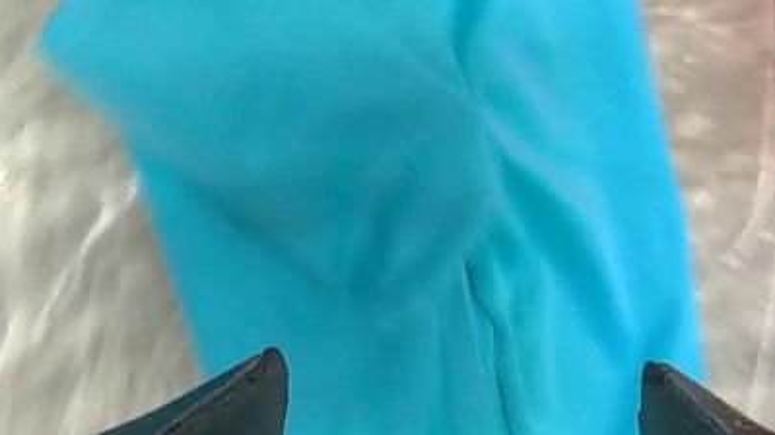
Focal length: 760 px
(1) Please say whether the teal cloth at (x=352, y=32) lies to the right of the robot's hand.
Solution: no
(2) If the end effector travels 6 cm straight along where it's pointed, does it stop short of the teal cloth at (x=352, y=32)?
Solution: yes
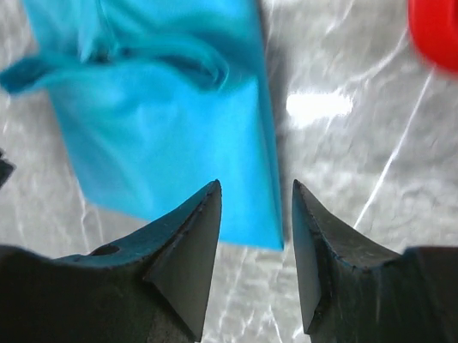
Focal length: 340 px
(3) Please say whether the teal cloth at (x=149, y=61) lies to the right of the robot's hand.
Solution: no
(4) If the end effector travels 15 cm straight along where it's pointed, does it stop short of the teal cloth at (x=149, y=61)?
Solution: no
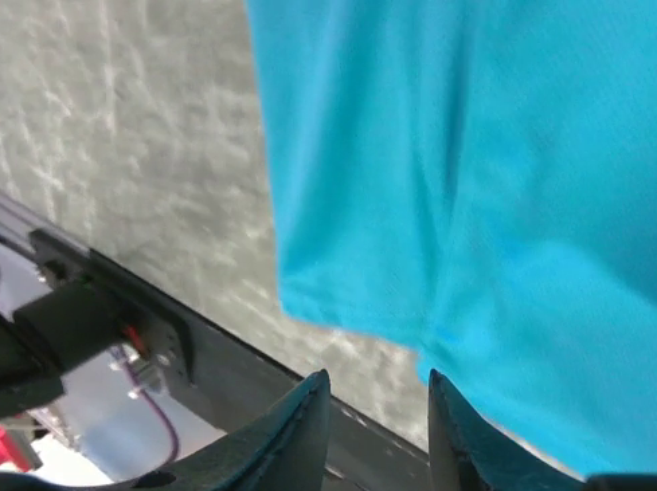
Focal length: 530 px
(5) Please say whether the teal cloth at (x=554, y=195) lies to the right of the robot's hand.
Solution: yes
(6) If the end effector travels 2.4 cm straight along where it's pointed, does it stop short of the teal cloth at (x=554, y=195)?
Solution: yes
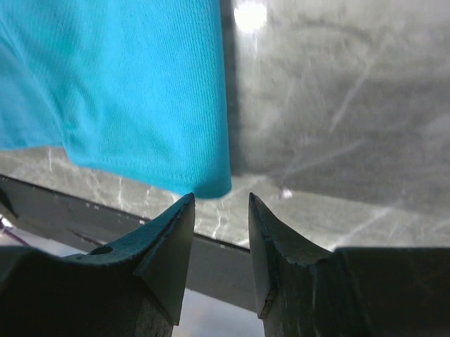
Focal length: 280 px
(7) Please say whether the teal cloth at (x=114, y=81) lies to the right of the robot's hand.
Solution: no
(8) If the end effector travels 2.3 cm straight along where it's pointed, does it stop short of the teal cloth at (x=114, y=81)?
Solution: yes
